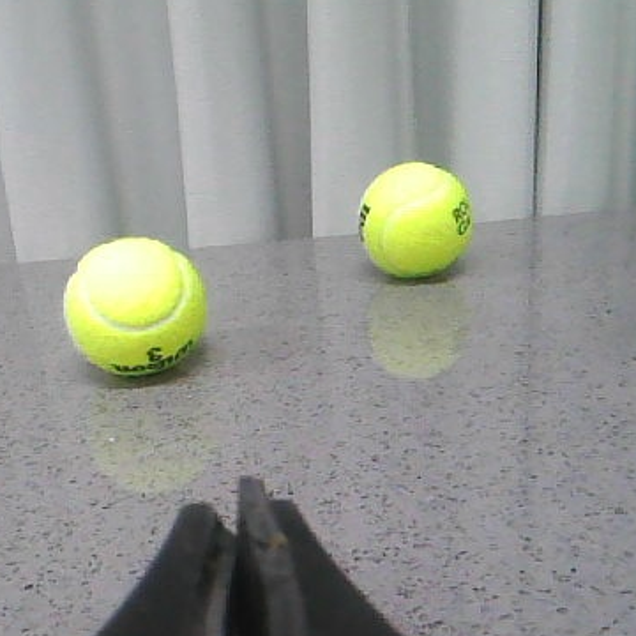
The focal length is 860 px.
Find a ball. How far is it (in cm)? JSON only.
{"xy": [135, 304], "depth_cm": 40.2}
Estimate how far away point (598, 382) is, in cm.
37.1
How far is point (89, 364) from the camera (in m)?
0.469
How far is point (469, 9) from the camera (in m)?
0.599
